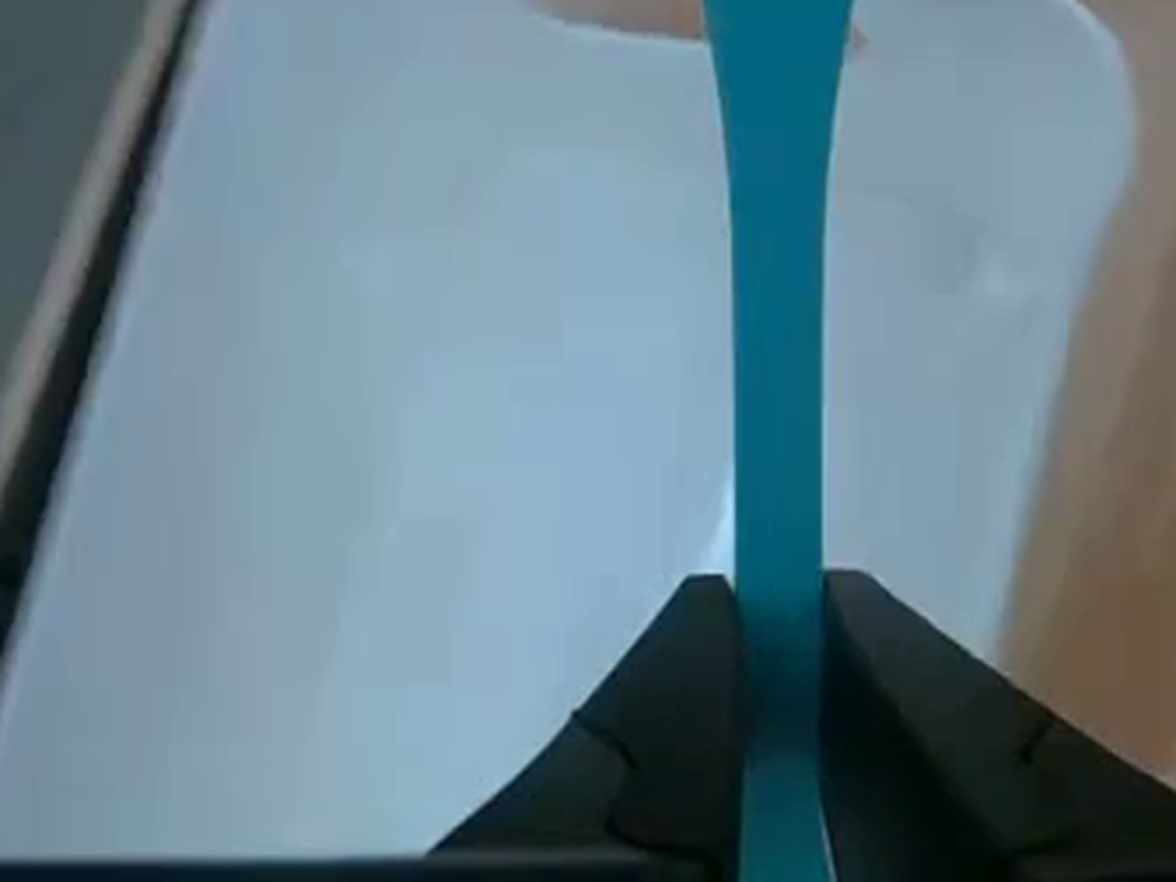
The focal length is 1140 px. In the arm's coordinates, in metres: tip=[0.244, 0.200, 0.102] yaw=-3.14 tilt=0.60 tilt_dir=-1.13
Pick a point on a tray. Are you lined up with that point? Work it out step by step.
Tray: at (365, 421)
Spot straight below the gripper: (904, 639)
Gap right in the picture: about -0.107 m
Gap up in the picture: about 0.045 m
Picture right, in the arm's axes = (cos(yaw), sin(yaw)) = (cos(-3.14), sin(-3.14)) = (-1.000, -0.002)
Picture up, in the arm's axes = (-sin(yaw), cos(yaw)) = (0.002, -1.000)
Move = gap right * picture right + gap up * picture up = -0.107 * (-1.000, -0.002) + 0.045 * (0.002, -1.000) = (0.107, -0.045) m
Target = tip + move = (0.244, 0.200) + (0.107, -0.045) = (0.351, 0.155) m
Distance to move = sqrt(0.107^2 + (-0.045)^2) = 0.116 m
Lined up (within 0.02 m)? 0.116 >= 0.02, so no
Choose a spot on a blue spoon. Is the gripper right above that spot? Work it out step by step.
Blue spoon: at (764, 211)
Spot straight below the gripper: (904, 639)
Gap right in the picture: about 0.001 m
Gap up in the picture: about 0.038 m
Picture right, in the arm's axes = (cos(yaw), sin(yaw)) = (cos(-3.14), sin(-3.14)) = (-1.000, -0.002)
Picture up, in the arm's axes = (-sin(yaw), cos(yaw)) = (0.002, -1.000)
Move = gap right * picture right + gap up * picture up = 0.001 * (-1.000, -0.002) + 0.038 * (0.002, -1.000) = (-0.001, -0.038) m
Target = tip + move = (0.244, 0.200) + (-0.001, -0.038) = (0.243, 0.162) m
Distance to move = sqrt((-0.001)^2 + (-0.038)^2) = 0.038 m
Lined up (within 0.02 m)? 0.038 >= 0.02, so no
